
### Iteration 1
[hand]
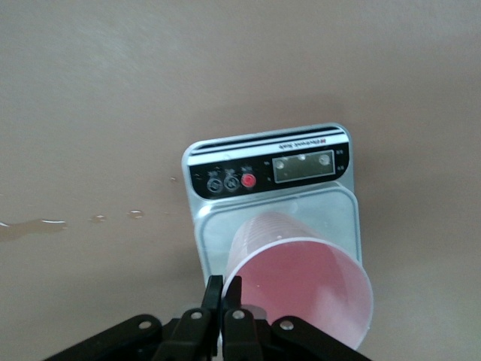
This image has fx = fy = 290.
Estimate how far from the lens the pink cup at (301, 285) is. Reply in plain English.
The camera depth at the pink cup at (301, 285) is 22.7 centimeters.
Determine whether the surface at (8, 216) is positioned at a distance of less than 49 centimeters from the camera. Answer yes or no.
Yes.
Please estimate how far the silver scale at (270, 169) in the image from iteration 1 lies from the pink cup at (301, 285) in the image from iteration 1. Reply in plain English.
In the real scene, the silver scale at (270, 169) in the image from iteration 1 and the pink cup at (301, 285) in the image from iteration 1 are separated by 9.9 centimeters, point to point.

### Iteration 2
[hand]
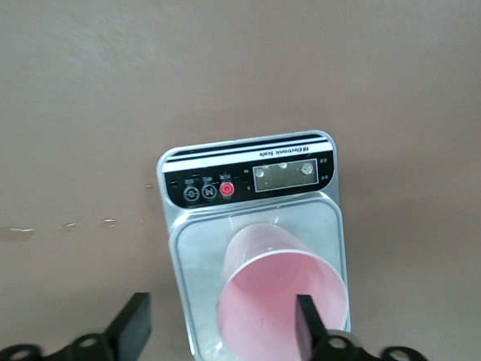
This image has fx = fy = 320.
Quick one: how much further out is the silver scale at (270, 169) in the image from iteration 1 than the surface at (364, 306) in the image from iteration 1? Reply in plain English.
Compared with the surface at (364, 306) in the image from iteration 1, the silver scale at (270, 169) in the image from iteration 1 is farther from the lens by 8.3 centimeters.

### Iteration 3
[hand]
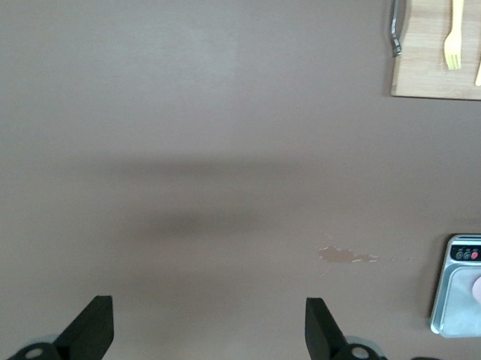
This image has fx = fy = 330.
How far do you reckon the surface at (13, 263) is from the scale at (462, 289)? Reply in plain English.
Taking depth into account, the surface at (13, 263) and the scale at (462, 289) are 78.0 centimeters apart.
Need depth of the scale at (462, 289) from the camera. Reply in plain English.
The picture puts the scale at (462, 289) at a depth of 59.9 centimeters.
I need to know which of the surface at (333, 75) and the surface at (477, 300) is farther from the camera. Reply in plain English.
Out of the surface at (333, 75) and the surface at (477, 300), the one further from the camera is the surface at (477, 300).

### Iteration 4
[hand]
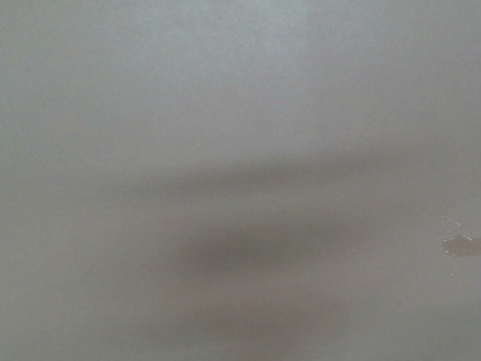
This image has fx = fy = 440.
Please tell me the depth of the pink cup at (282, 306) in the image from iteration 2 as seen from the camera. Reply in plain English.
The distance from the camera to the pink cup at (282, 306) in the image from iteration 2 is 24.6 centimeters.
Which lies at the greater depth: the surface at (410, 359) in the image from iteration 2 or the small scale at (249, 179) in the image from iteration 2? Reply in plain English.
Of the surface at (410, 359) in the image from iteration 2 and the small scale at (249, 179) in the image from iteration 2, the camera is farther from the small scale at (249, 179) in the image from iteration 2.
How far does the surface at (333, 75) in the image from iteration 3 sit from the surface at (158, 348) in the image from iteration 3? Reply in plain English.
A straight line from the surface at (158, 348) in the image from iteration 3 to the surface at (333, 75) in the image from iteration 3 would be 56.0 centimeters long.
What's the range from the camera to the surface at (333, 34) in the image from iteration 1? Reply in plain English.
Relative to the camera, the surface at (333, 34) in the image from iteration 1 sits at a depth of 25.2 centimeters.
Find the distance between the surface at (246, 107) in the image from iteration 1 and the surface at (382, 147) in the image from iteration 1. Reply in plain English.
The vector from the surface at (246, 107) in the image from iteration 1 to the surface at (382, 147) in the image from iteration 1 has a length of 13.7 centimeters.
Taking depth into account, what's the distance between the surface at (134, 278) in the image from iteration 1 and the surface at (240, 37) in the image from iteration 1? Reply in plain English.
The estimated distance from the surface at (240, 37) in the image from iteration 1 to the surface at (134, 278) in the image from iteration 1 is 24.4 centimeters.
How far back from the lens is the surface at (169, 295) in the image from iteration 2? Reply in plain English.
The surface at (169, 295) in the image from iteration 2 lies at roughly 30.0 centimeters from the camera.
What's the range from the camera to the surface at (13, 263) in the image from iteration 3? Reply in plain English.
Measured from the camera, the surface at (13, 263) in the image from iteration 3 is 51.9 centimeters away.
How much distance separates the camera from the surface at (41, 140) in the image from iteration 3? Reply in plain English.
The picture puts the surface at (41, 140) in the image from iteration 3 at a depth of 48.0 centimeters.
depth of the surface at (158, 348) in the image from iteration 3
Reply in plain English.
The surface at (158, 348) in the image from iteration 3 has a depth from the camera of 58.7 centimeters.
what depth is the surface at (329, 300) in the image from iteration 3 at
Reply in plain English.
In camera coordinates, the surface at (329, 300) in the image from iteration 3 has a depth of 60.5 centimeters.
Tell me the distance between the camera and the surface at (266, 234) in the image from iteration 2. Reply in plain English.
In camera coordinates, the surface at (266, 234) in the image from iteration 2 has a depth of 23.0 centimeters.
